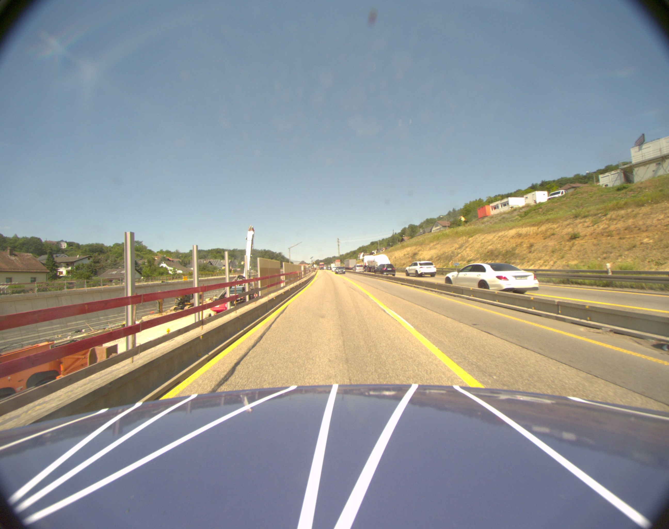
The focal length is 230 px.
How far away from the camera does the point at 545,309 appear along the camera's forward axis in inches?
244

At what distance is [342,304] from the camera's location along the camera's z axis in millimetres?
9983

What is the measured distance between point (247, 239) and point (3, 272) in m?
48.7

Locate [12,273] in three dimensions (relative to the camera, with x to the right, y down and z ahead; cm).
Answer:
(-6548, 136, 4755)

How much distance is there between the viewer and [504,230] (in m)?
32.2

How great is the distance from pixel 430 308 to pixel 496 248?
85.7ft

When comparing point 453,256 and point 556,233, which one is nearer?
point 556,233

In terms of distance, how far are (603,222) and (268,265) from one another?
3523 cm

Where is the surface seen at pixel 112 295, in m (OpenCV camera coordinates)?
(-30.91, 3.99, 32.57)

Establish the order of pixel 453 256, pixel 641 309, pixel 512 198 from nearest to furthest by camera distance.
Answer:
1. pixel 641 309
2. pixel 453 256
3. pixel 512 198

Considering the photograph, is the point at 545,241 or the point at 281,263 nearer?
the point at 545,241

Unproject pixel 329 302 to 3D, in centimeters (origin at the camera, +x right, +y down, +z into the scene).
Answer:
(-30, 160, 1072)

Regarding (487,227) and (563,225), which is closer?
(563,225)

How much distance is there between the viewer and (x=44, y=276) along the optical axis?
52.6 meters

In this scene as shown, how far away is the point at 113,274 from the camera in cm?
7177

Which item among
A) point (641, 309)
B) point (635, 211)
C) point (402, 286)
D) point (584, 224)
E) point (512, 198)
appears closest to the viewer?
point (641, 309)

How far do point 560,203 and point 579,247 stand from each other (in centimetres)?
2674

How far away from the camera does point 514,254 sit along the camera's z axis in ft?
80.7

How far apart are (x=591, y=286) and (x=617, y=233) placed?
9.23 meters

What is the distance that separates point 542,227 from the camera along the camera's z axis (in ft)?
85.4

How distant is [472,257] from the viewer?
31.1 m

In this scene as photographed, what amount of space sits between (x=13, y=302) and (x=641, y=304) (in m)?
43.6

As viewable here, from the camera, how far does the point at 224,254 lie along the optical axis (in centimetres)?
1934
